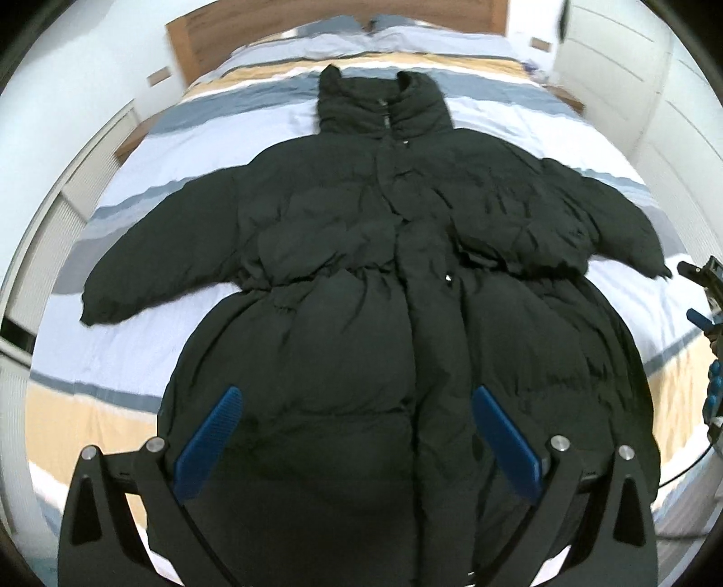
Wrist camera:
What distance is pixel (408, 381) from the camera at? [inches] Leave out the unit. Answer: 8.2
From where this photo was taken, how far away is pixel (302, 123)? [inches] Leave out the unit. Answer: 20.5
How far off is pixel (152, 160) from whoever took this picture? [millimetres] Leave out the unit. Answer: 525
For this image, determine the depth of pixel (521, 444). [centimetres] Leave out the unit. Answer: 6.6
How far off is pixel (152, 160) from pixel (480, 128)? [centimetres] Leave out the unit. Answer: 83.4
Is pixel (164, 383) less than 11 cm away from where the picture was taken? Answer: Nope
